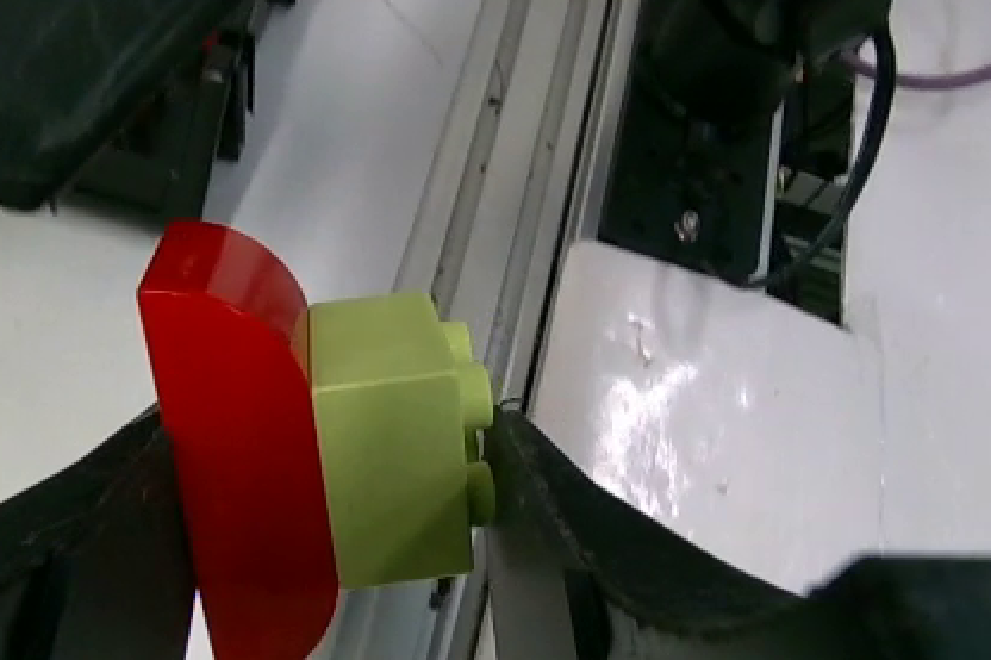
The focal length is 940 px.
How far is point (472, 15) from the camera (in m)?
0.455
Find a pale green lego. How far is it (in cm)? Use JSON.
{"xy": [401, 389], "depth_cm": 12.0}
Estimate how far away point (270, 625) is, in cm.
13.6
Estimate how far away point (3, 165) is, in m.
0.097
